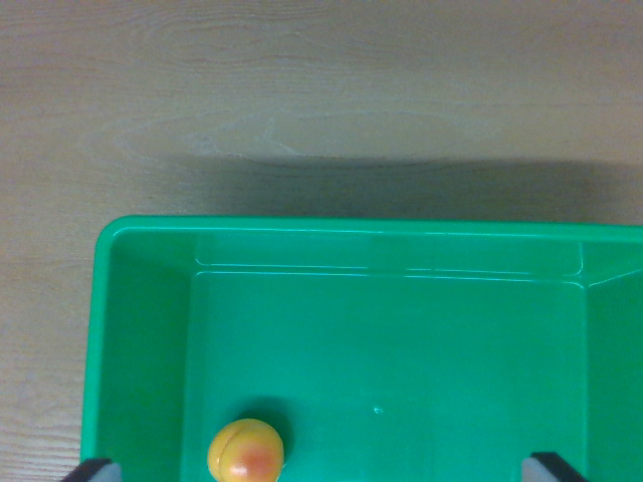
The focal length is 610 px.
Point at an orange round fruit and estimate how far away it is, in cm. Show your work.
Pixel: (246, 451)
Opposite edges: (209, 450), (282, 450)
Size in pixels = 282 - 209 = 73 px
True size ≈ 5.9 cm
Distance from the camera = focal length × true size / size in pixels = 610 × 5.9 / 73 = 49.3 cm
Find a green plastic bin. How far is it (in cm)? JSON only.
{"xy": [407, 350], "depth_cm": 53.4}
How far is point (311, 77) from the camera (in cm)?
56.5
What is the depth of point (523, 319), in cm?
52.8
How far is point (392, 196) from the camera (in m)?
0.550
